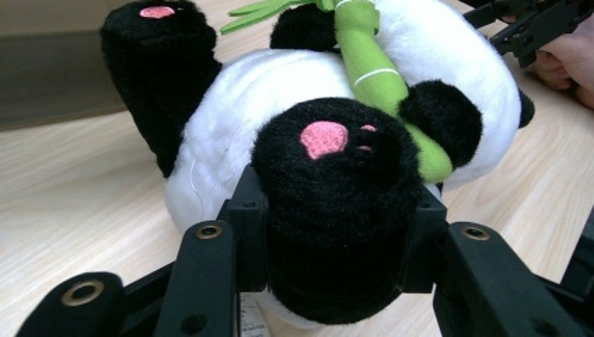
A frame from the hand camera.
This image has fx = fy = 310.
The estimated depth of the green bamboo stalk at (381, 77) from the camera is 4.7 inches.
The estimated depth of pixel (355, 221) from the camera is 3.2 inches.
The estimated depth of pixel (77, 263) from the camera is 6.6 inches.
